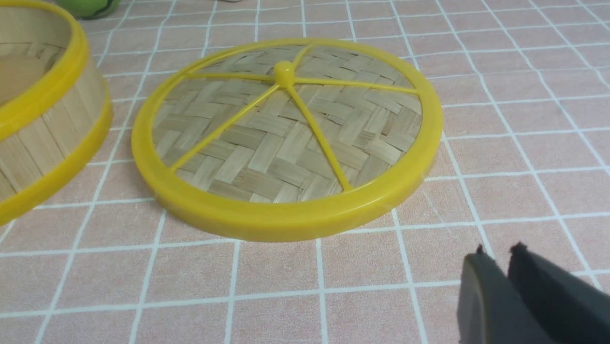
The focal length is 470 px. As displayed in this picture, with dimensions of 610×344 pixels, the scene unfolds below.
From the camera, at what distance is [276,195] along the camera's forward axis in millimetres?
280

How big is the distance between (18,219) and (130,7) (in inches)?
12.74

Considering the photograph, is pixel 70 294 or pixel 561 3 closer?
pixel 70 294

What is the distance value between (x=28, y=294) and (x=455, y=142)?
0.935 ft

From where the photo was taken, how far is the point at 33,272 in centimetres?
27.6

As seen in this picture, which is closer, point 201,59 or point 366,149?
point 366,149

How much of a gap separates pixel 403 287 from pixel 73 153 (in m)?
0.24

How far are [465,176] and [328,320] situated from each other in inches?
5.47

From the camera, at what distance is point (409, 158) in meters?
0.29

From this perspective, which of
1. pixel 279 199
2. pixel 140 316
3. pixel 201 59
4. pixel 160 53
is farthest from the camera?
pixel 160 53

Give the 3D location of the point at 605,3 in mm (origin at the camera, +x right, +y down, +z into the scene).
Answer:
(311, -174, 481)

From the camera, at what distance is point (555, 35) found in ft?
1.44

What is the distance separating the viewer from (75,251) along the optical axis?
11.23 inches

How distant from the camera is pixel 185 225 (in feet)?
0.97

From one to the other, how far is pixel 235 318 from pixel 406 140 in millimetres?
154

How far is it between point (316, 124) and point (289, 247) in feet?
0.28

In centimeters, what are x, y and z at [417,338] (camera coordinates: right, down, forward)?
(5.5, 8.2, 23.0)

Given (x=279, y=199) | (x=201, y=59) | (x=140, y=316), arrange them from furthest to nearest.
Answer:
(x=201, y=59), (x=279, y=199), (x=140, y=316)

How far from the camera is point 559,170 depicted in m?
0.31

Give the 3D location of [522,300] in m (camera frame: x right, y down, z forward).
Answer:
(0.043, 0.025, 0.092)

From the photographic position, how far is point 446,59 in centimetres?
41.9

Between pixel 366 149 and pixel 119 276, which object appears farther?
pixel 366 149

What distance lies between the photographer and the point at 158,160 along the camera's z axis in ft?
1.01
